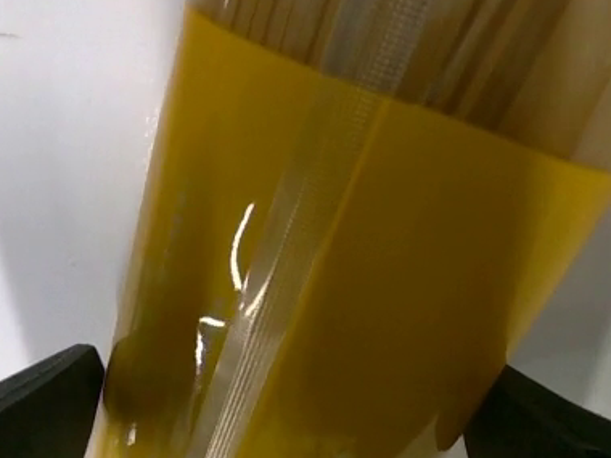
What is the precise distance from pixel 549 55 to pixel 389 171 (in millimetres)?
28

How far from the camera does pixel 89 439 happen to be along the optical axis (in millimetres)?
138

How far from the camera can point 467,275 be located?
0.10m

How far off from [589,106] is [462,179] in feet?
0.08

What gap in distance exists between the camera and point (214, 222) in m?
0.11

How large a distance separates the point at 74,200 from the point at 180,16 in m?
0.05

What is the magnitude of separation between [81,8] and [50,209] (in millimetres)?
48

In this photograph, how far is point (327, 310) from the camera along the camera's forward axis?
0.11 metres

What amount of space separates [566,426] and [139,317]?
3.12 inches

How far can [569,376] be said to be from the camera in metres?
0.14

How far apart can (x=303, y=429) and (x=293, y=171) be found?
0.05m

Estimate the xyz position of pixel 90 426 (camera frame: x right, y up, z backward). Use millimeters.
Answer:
(-49, -45, -139)

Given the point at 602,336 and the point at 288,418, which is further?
the point at 602,336

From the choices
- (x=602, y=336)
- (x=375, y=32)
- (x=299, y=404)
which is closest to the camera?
(x=375, y=32)

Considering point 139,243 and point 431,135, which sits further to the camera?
point 139,243

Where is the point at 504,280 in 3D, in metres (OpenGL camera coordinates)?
(0.034, -0.009, -0.107)

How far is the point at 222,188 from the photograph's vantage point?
0.10m

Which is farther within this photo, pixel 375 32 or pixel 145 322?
pixel 145 322

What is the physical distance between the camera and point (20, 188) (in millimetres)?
148

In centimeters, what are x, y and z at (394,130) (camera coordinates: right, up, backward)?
(1.3, 1.4, -9.5)

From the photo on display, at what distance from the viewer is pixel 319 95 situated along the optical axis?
3.77 inches

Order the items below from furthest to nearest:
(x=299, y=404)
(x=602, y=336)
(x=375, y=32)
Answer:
(x=602, y=336) > (x=299, y=404) > (x=375, y=32)

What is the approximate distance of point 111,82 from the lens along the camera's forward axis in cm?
13.2
